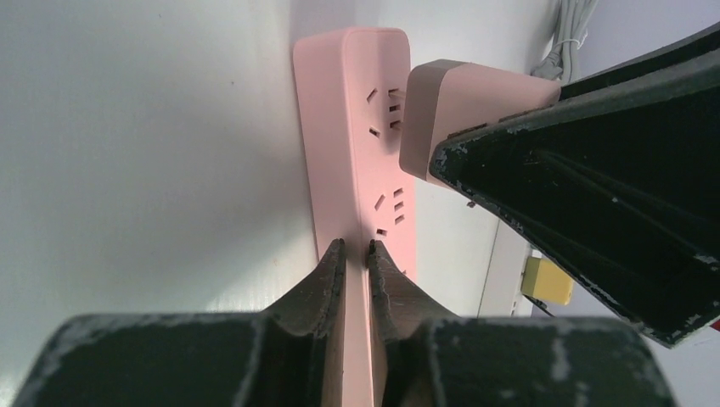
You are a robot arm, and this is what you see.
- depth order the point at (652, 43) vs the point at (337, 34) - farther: point at (652, 43)
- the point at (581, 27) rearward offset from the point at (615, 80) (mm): 286
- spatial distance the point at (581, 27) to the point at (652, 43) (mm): 274
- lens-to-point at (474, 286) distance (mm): 360
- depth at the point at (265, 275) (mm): 143
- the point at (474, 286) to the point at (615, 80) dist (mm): 277
